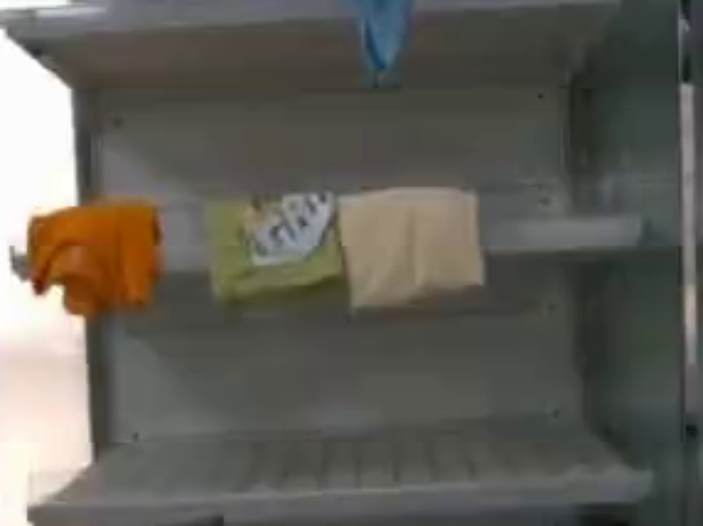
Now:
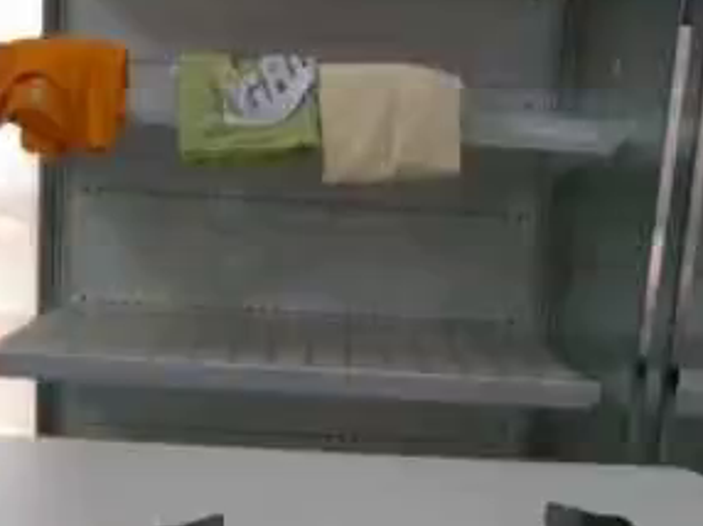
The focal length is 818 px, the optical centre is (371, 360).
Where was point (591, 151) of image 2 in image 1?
[611, 246]
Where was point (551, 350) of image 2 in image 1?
[599, 441]
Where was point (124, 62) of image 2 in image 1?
[154, 220]
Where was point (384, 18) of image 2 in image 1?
[396, 139]
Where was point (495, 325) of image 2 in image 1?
[541, 420]
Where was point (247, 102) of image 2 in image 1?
[272, 241]
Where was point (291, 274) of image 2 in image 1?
[333, 392]
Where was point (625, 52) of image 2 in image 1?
[632, 147]
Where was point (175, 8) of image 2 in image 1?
[199, 156]
